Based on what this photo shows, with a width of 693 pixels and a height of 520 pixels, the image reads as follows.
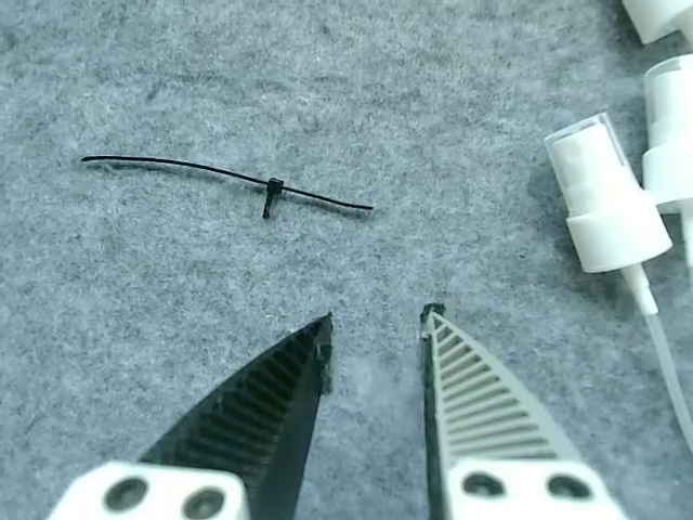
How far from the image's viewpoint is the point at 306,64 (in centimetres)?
17.2

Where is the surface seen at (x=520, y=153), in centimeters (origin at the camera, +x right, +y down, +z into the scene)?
(5.6, -3.4, 15.6)

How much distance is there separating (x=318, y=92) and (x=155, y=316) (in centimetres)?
9.8

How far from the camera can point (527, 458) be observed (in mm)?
82

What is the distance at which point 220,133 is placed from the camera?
0.176m

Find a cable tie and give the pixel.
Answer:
[275, 187]

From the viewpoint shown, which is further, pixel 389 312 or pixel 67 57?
pixel 67 57

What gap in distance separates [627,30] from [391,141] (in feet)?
0.266

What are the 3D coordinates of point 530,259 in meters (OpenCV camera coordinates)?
(0.057, 0.000, 0.153)

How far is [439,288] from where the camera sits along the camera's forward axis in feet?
0.515

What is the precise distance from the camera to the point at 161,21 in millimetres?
184

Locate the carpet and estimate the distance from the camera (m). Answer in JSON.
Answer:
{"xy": [164, 324], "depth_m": 0.173}

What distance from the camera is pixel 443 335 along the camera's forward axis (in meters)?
0.129

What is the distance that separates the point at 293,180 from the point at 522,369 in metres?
0.096

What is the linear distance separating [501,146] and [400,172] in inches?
1.31

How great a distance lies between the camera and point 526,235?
0.154 m

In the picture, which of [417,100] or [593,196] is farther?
[417,100]

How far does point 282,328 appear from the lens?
16.5 centimetres
